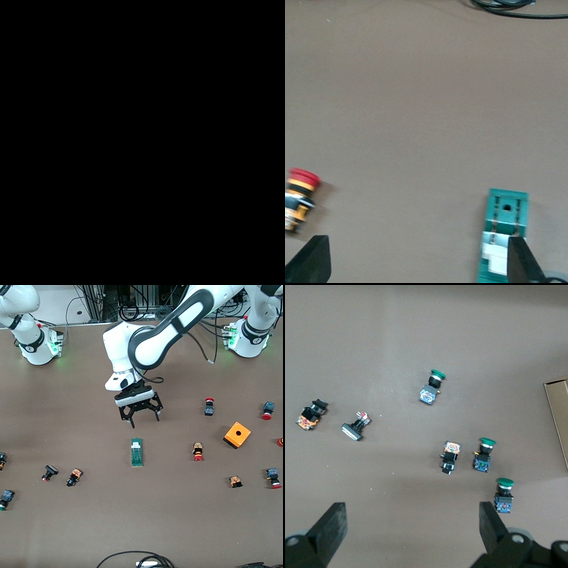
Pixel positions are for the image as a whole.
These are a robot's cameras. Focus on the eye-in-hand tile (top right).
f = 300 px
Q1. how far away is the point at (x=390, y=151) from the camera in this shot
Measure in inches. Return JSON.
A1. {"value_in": 16.4}

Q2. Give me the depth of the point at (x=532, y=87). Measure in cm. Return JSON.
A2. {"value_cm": 42.9}

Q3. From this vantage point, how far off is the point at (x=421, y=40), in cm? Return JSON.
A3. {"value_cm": 52.0}

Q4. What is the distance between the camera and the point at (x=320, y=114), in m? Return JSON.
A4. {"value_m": 0.475}

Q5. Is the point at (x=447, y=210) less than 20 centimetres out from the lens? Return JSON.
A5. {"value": false}

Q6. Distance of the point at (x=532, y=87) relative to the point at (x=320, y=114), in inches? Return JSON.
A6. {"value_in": 12.7}

